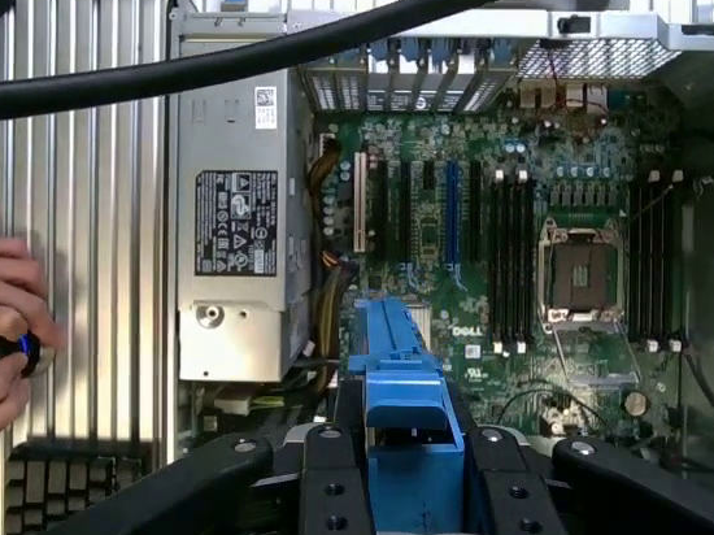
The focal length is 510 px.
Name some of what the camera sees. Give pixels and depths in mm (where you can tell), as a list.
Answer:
- grey power supply (236, 223): 311 mm
- thick black cable (269, 56)
- motherboard (464, 264): 459 mm

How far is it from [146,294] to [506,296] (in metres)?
0.337

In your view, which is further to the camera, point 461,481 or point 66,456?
point 66,456

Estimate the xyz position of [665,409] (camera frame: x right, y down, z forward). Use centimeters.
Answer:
(28.0, 12.9, 46.2)

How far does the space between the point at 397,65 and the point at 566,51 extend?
0.113m

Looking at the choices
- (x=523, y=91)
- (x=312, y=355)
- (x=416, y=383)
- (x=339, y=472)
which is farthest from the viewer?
(x=523, y=91)

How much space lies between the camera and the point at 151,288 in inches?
19.15

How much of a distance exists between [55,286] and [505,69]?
1.459ft

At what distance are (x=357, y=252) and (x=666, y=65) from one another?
0.282 meters

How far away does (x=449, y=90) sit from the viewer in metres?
0.390

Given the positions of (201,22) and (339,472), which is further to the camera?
(201,22)

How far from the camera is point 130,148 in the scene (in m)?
0.482

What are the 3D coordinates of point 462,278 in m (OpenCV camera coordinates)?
(0.095, 0.010, 0.460)

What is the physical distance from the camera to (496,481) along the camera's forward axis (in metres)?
0.092

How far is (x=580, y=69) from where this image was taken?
1.270 feet

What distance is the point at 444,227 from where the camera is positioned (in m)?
0.459

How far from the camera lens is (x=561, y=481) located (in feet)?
0.342

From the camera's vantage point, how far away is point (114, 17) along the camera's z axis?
47.4 centimetres
